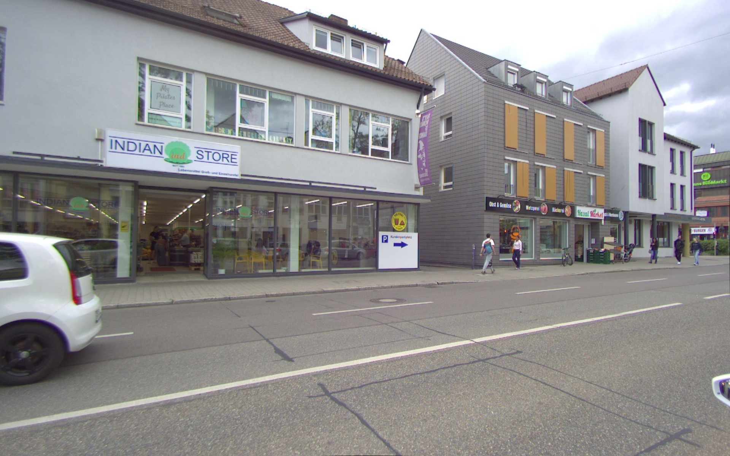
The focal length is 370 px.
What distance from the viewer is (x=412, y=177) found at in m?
16.7

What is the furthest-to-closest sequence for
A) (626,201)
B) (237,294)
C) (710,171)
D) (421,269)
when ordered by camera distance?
(710,171), (626,201), (421,269), (237,294)

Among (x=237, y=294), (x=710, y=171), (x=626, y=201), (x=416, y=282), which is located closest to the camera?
(x=237, y=294)

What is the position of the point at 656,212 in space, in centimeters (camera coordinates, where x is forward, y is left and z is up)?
(3220, -2486, 149)

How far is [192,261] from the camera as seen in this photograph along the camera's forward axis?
1586 centimetres

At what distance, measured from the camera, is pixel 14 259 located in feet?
12.1

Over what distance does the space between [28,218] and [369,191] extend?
65.4 feet

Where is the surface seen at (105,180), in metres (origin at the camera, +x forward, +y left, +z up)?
(11.83, 8.28, 1.53)

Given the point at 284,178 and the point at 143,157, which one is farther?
the point at 284,178

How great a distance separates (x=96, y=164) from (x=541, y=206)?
2022 centimetres

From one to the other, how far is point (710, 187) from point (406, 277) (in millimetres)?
78426

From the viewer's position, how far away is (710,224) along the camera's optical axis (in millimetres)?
60697

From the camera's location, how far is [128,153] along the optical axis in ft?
33.9

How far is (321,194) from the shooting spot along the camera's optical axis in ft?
52.5

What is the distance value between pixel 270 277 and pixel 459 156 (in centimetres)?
1237

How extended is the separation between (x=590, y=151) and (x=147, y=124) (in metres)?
24.5

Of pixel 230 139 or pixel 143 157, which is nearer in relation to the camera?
pixel 143 157

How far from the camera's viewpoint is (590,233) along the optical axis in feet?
79.4

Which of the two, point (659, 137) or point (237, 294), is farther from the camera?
point (659, 137)

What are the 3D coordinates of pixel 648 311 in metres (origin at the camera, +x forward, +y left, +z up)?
(7.19, -5.39, -1.49)

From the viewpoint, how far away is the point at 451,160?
67.0ft

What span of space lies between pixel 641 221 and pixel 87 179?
127 feet

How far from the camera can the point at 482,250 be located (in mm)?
16435
